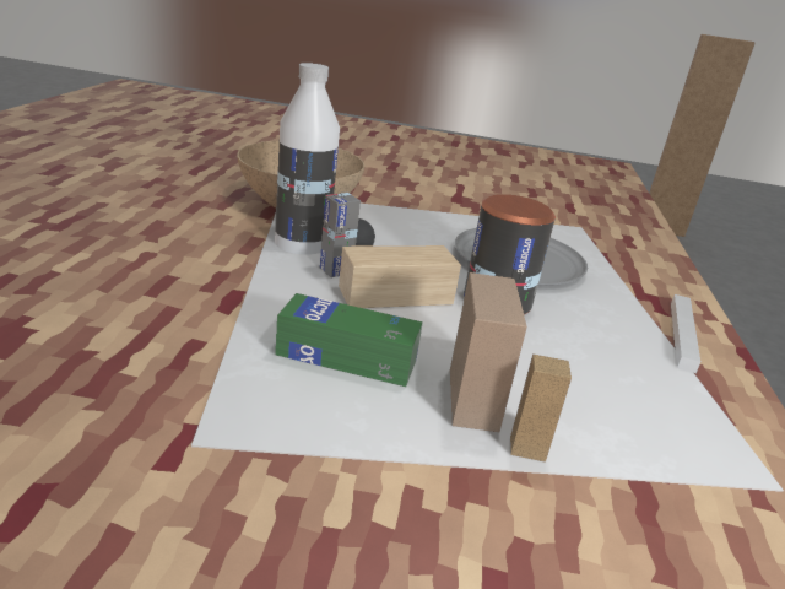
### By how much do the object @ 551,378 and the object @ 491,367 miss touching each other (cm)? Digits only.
0.8

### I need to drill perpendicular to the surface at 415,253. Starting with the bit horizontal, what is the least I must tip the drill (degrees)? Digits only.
90

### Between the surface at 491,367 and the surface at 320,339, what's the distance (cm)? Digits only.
14.6

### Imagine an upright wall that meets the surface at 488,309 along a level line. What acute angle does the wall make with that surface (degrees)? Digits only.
90

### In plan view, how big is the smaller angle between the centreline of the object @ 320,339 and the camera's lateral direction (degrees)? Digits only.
13

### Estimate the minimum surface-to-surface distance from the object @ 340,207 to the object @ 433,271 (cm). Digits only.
2.0

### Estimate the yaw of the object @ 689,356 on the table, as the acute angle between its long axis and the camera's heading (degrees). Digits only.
16

